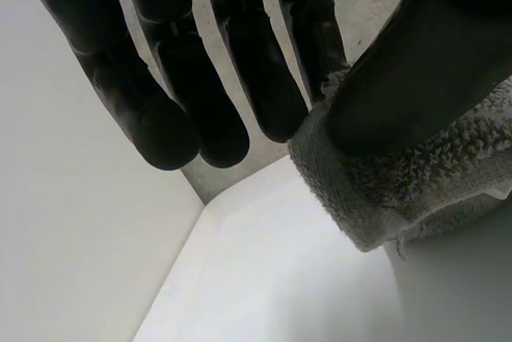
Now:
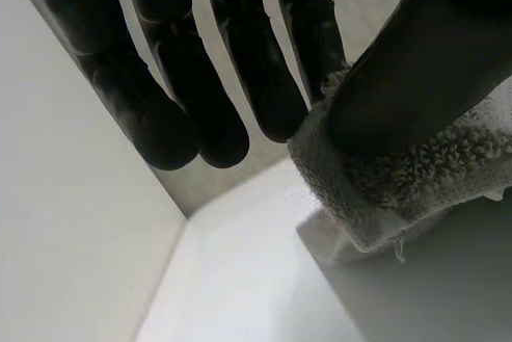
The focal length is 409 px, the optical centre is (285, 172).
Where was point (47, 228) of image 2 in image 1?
[40, 200]
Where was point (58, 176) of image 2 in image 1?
[59, 146]
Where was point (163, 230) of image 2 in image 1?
[177, 214]
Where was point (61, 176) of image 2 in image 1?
[63, 146]
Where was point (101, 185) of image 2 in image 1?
[109, 161]
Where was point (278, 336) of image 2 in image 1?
[298, 332]
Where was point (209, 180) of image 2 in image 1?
hidden
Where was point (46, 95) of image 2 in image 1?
[53, 62]
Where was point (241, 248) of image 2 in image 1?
[259, 233]
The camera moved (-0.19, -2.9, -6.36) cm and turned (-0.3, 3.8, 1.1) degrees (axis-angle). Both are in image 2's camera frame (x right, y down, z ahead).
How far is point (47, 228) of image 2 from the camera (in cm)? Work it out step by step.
Same point in image 1: (40, 200)
Lens distortion: small
Without the rotation = (40, 200) rotated by (0.3, -3.8, -1.1) degrees = (2, 204)
Parallax in x = 2 - 47 = -45 px
Pixels from centre = 2 - 285 = -283 px
Depth = (focal length · move right - pixels from centre · move ahead) / parallax = (409 · (-0.19) - (-283) · (-6.36)) / (-45) = (-77.71 - 1799.88) / (-45) = -1877.59 / (-45) = 41.7 cm
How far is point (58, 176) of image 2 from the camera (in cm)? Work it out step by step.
Same point in image 1: (59, 146)
Lens distortion: small
Without the rotation = (59, 146) rotated by (0.3, -3.8, -1.1) degrees = (22, 148)
Parallax in x = 22 - 58 = -36 px
Pixels from centre = 22 - 285 = -263 px
Depth = (focal length · move right - pixels from centre · move ahead) / parallax = (409 · (-0.19) - (-263) · (-6.36)) / (-36) = (-77.71 - 1672.68) / (-36) = -1750.39 / (-36) = 48.6 cm
